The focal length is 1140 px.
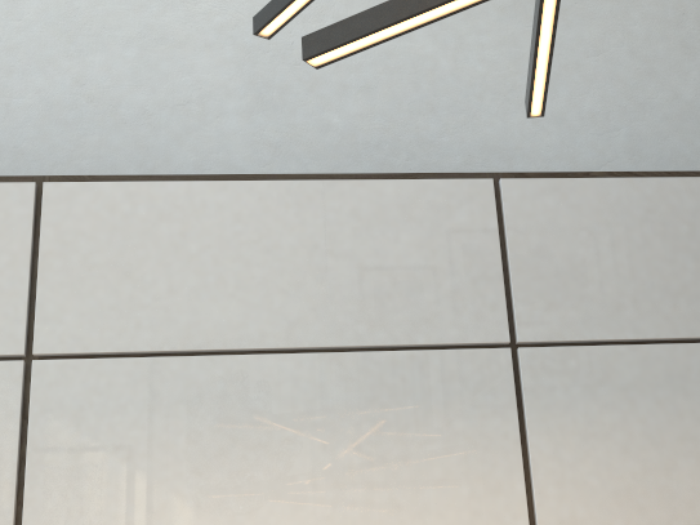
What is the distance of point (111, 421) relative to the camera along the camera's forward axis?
230 cm

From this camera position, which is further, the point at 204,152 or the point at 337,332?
the point at 204,152

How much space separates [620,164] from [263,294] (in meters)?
1.11

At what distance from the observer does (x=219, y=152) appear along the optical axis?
2902 mm

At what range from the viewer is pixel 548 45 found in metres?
1.38

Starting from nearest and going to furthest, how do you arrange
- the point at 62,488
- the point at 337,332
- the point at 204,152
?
1. the point at 62,488
2. the point at 337,332
3. the point at 204,152

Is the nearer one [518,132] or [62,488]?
[62,488]

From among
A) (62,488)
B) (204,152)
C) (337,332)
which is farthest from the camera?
(204,152)

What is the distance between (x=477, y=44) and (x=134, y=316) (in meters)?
1.27

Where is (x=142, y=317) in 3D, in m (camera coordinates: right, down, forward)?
(-0.43, 0.11, 2.38)

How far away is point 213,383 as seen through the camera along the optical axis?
2.34 m

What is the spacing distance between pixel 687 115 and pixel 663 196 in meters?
0.58

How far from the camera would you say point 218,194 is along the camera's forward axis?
249 cm

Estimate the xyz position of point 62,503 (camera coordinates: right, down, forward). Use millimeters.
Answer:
(-552, 462, 2235)

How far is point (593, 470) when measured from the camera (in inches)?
92.2

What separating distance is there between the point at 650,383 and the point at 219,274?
939 millimetres

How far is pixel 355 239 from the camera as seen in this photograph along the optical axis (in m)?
2.48

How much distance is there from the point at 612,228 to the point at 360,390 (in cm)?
68

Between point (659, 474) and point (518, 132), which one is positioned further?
point (518, 132)

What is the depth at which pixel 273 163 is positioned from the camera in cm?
290

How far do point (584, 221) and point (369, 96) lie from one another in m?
0.74

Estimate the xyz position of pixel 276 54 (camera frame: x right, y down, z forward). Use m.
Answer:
(-0.19, -0.55, 3.01)

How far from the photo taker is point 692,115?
3.06 meters
